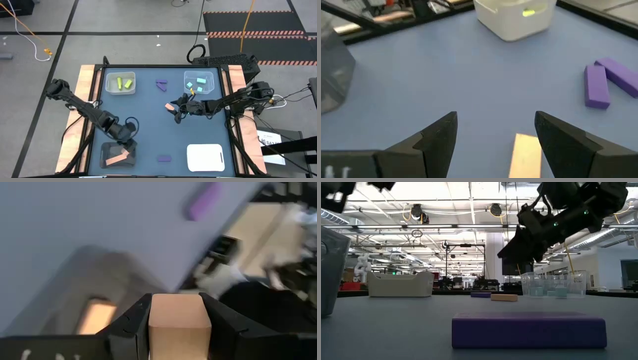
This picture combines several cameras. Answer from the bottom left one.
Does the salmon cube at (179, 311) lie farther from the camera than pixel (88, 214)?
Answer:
No.
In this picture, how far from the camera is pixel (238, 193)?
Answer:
32.9 cm.
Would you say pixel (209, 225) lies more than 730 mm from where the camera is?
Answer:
No.
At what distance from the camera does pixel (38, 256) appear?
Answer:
16.7 cm.
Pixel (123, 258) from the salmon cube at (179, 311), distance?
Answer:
15.9 cm.
